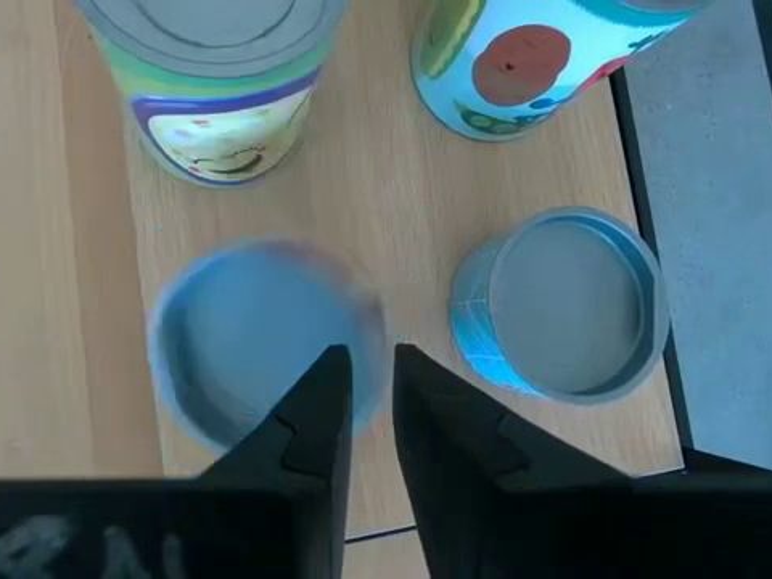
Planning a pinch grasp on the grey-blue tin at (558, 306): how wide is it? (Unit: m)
0.069 meters.
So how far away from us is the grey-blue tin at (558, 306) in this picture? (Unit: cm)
16.9 centimeters.
